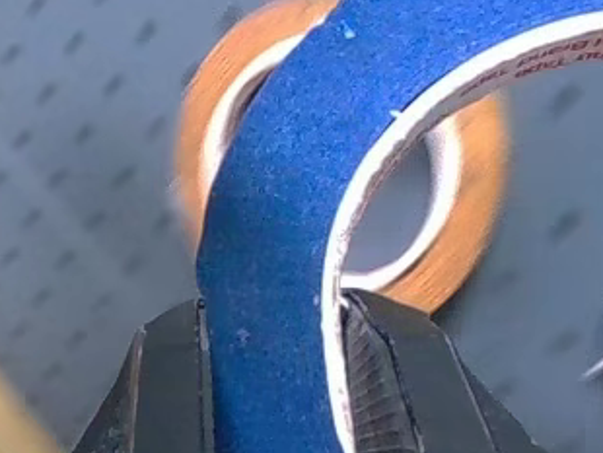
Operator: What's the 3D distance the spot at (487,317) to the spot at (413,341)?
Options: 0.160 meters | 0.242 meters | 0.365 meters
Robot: 0.160 meters
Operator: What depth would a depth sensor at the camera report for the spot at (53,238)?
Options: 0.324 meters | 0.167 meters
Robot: 0.324 meters
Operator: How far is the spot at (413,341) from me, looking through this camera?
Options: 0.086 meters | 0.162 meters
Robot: 0.086 meters
